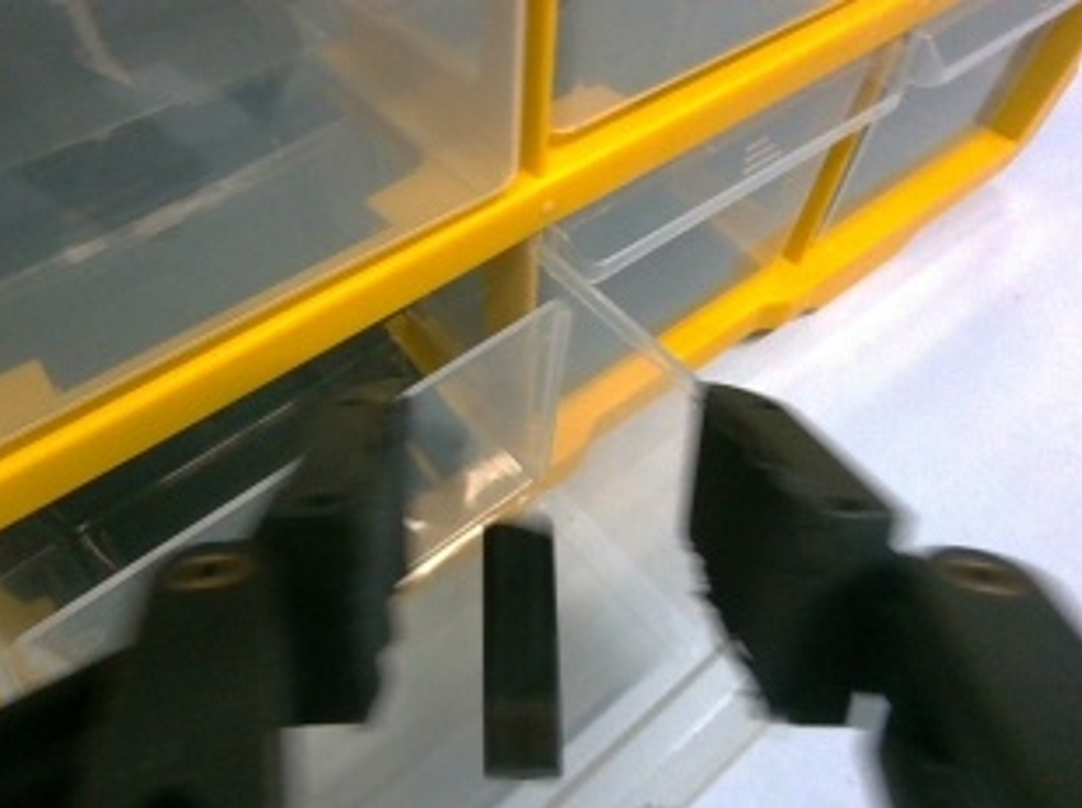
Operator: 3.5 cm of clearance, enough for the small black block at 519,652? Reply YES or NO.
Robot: YES.
